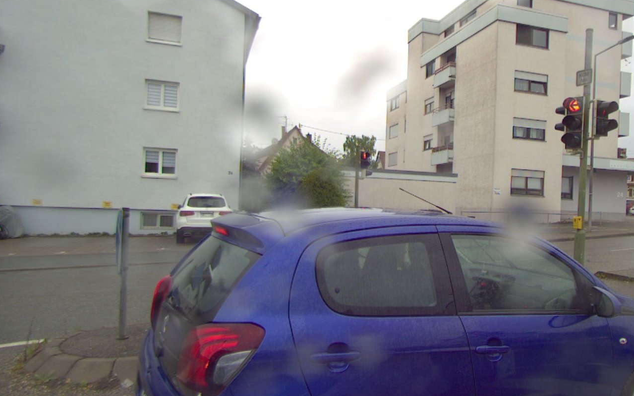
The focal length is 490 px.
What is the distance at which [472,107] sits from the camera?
30.5 metres

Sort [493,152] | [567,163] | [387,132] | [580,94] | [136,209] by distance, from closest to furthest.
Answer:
1. [580,94]
2. [136,209]
3. [493,152]
4. [567,163]
5. [387,132]

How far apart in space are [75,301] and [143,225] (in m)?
3.64

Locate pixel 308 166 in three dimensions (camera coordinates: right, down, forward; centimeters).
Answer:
(-27, -111, 1799)

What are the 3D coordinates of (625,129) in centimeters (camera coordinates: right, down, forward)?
(2199, -472, 3265)

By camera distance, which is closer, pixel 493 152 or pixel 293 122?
pixel 493 152

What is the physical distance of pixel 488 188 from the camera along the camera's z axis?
28.4 meters

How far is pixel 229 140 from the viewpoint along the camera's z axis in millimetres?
21223

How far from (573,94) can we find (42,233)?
19.0 metres

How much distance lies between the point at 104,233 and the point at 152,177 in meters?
2.75

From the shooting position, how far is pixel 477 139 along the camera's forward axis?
29785 millimetres

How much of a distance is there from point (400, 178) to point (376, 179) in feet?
3.44

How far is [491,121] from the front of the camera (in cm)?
2837

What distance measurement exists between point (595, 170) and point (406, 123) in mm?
15273

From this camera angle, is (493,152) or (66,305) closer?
(66,305)

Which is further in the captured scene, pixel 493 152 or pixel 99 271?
pixel 493 152

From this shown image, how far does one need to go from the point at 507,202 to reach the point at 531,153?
3.44 metres

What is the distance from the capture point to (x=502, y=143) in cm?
2845

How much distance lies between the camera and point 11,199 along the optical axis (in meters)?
19.5

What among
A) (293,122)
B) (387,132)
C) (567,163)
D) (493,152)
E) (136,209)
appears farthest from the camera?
(293,122)

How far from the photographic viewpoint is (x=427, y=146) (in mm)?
36767

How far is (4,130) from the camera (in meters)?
19.5

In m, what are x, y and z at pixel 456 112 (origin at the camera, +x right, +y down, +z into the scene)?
(9.55, -5.64, 32.64)
